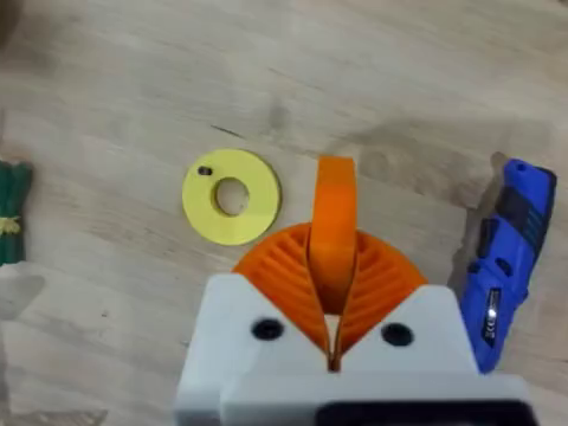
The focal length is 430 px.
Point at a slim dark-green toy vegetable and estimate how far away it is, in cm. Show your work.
Pixel: (7, 213)
Endpoints: (8, 162), (8, 263)
Size in pixels = 263 - 162 = 101 px
Physical size ≈ 9.6 cm
Depth = focal length * physical size / size in pixels = 430 * 9.6 / 101 = 40.9 cm
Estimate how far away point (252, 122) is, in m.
0.408
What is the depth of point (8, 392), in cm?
44.4
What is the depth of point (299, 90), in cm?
40.3
